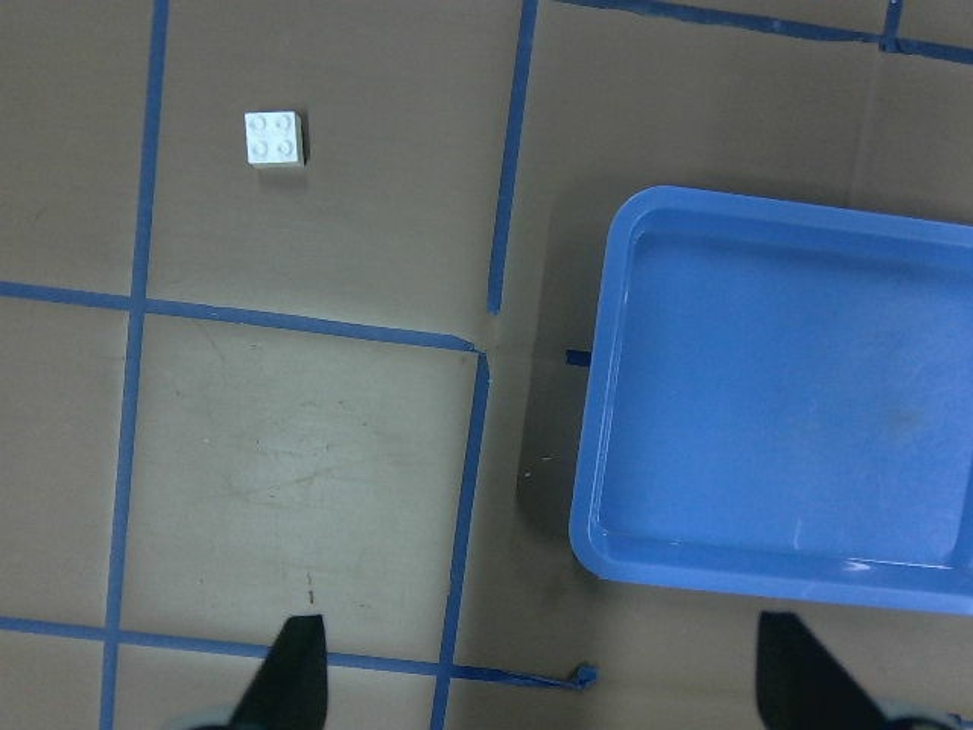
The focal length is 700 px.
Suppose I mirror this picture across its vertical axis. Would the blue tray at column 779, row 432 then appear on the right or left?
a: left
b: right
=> a
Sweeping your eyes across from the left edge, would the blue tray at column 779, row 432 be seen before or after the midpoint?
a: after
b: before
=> a
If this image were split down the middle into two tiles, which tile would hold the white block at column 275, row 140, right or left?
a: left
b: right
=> a
